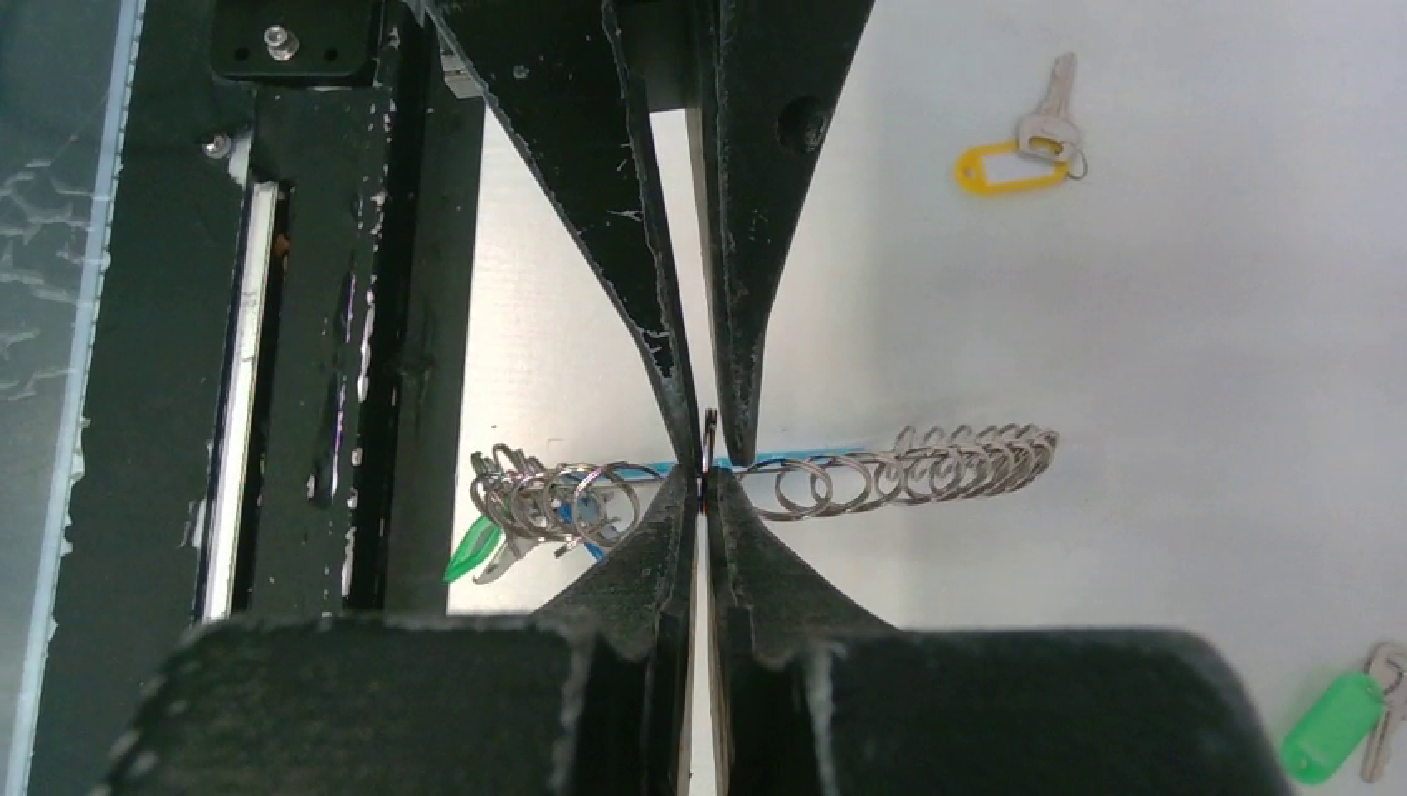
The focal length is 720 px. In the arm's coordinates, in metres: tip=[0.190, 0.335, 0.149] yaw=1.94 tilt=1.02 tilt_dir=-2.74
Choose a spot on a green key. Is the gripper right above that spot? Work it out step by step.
Green key: at (1331, 730)
Going straight down, the gripper lands at: (721, 486)
Error right in the picture ~ 0.231 m
Error up in the picture ~ -0.093 m
Picture right, in the arm's axes = (cos(yaw), sin(yaw)) = (cos(1.94), sin(1.94)) = (-0.361, 0.933)
Picture up, in the arm's axes = (-sin(yaw), cos(yaw)) = (-0.933, -0.361)
Move = error right * picture right + error up * picture up = 0.231 * (-0.361, 0.933) + (-0.093) * (-0.933, -0.361) = (0.003, 0.249) m
New position = tip + move = (0.190, 0.335) + (0.003, 0.249) = (0.193, 0.584) m
Distance to move = sqrt(0.003**2 + 0.249**2) = 0.249 m
Lined up (within 0.02 m)? 0.249 >= 0.02, so no
